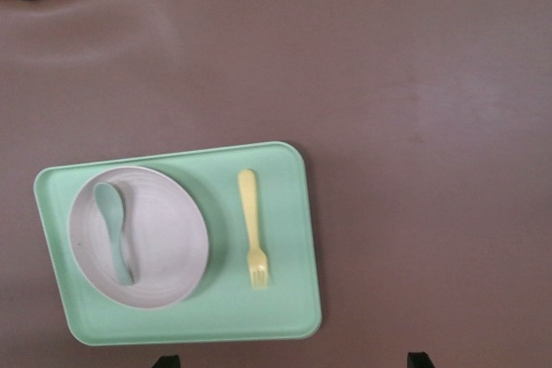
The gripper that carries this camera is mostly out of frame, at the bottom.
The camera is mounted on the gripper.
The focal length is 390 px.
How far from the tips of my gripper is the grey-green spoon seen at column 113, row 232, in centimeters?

44.8 centimeters

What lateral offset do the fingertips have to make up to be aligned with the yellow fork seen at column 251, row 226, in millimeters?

76 millimeters to the left

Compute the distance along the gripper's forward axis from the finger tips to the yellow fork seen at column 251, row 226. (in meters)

0.346 meters

